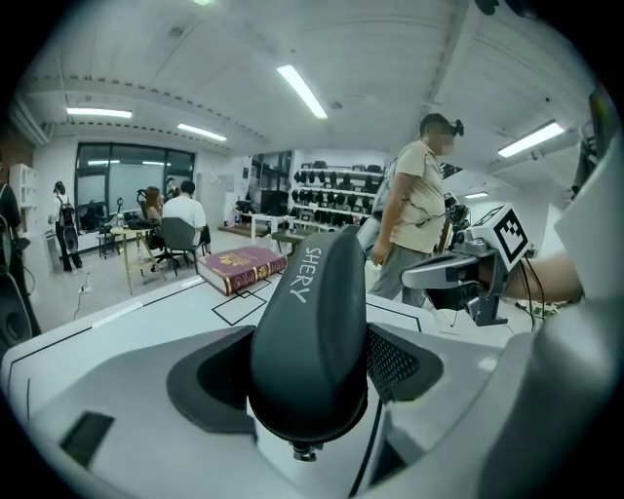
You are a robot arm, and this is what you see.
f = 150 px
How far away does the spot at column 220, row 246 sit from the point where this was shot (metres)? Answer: Roughly 2.984m
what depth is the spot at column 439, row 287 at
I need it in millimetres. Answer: Roughly 150mm
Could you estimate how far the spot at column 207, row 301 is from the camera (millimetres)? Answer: Roughly 266mm
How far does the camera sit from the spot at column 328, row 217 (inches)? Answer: Roughly 123.5in
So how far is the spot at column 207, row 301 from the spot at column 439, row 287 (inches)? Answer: Roughly 16.0in
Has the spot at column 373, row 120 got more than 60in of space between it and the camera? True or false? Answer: True
